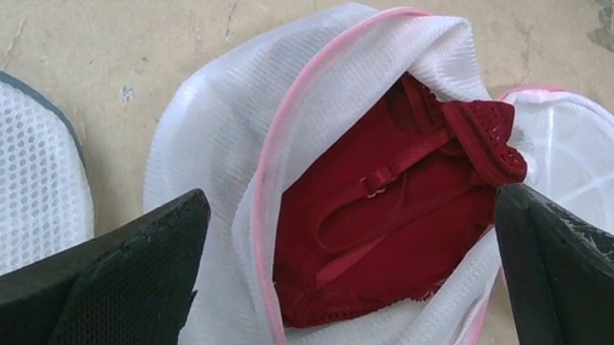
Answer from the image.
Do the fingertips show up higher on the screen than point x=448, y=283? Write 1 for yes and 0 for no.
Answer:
1
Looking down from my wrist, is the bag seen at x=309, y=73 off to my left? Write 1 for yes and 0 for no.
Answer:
1
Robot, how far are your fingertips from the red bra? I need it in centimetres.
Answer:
10.6
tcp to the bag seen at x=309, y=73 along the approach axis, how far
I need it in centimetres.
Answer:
7.3
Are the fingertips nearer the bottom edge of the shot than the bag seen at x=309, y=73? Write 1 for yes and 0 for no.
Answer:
1
